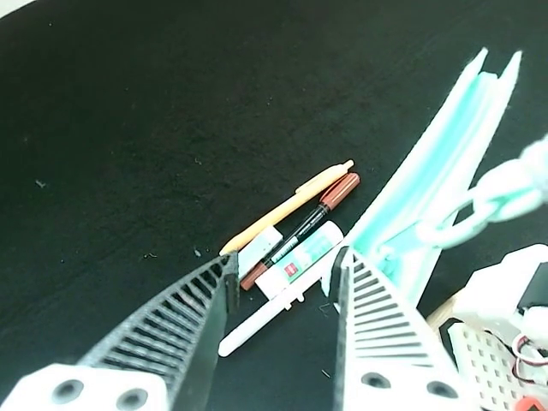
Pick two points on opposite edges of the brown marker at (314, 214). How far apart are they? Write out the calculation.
True span ~ 12.9 cm
Endpoints: (242, 287), (355, 174)
Span in pixels = sqrt((355 - 242)**2 + (287 - 174)**2) = 160 px
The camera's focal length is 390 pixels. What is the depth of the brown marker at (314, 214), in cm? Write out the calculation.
Depth = focal length * true span / span in pixels = 390 * 12.9 / 160 = 31.4 cm
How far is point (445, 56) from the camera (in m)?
0.352
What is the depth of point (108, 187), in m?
0.315
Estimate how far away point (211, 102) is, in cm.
33.3
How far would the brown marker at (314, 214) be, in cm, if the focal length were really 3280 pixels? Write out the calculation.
Depth = focal length * true span / span in pixels = 3280 * 12.9 / 160 = 264.4 cm
